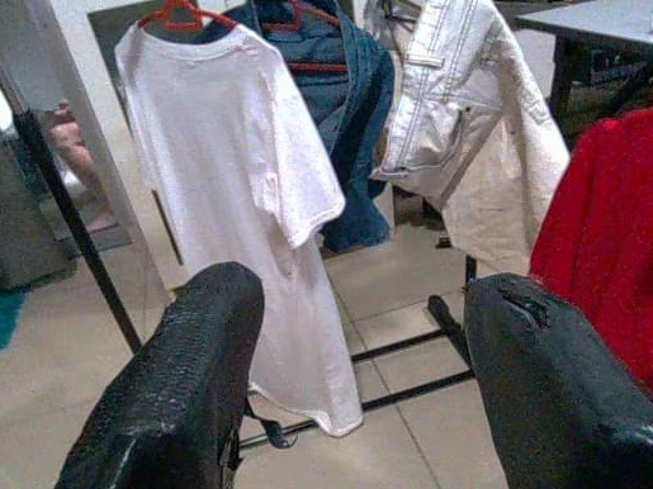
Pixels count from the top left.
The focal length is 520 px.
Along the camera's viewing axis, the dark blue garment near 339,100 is 72 cm out.
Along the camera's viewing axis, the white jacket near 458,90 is 70 cm out.
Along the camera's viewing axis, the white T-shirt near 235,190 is 79 cm out.
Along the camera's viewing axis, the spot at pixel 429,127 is 73 cm out.
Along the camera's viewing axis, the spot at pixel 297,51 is 74 cm out.
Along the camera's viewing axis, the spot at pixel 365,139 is 76 cm out.
